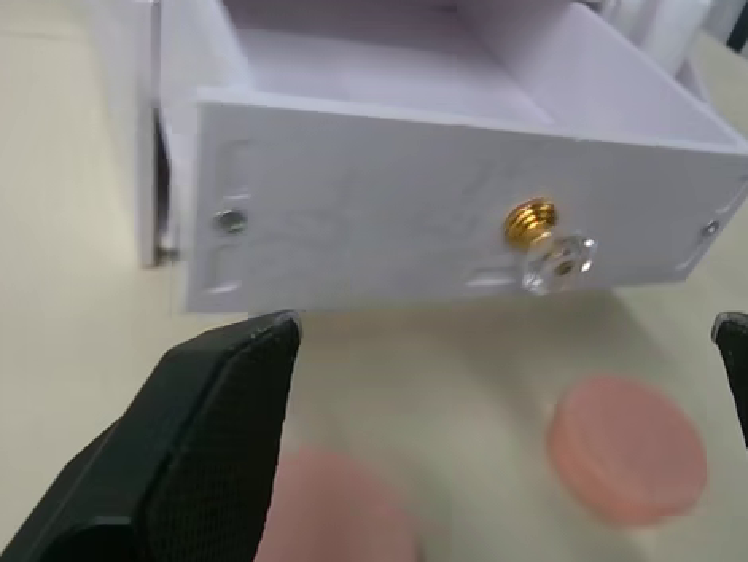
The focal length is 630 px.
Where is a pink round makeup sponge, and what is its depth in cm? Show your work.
Location: (627, 454)
Edges: (567, 392), (686, 511)
Apparent size = sqrt((686 - 567)^2 + (511 - 392)^2) = 168 px
Physical size ≈ 5.3 cm
Depth = focal length * physical size / apparent size = 630 * 5.3 / 168 = 19.9 cm
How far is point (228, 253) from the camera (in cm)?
12.1
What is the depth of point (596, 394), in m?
0.222
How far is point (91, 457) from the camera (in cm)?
6.1
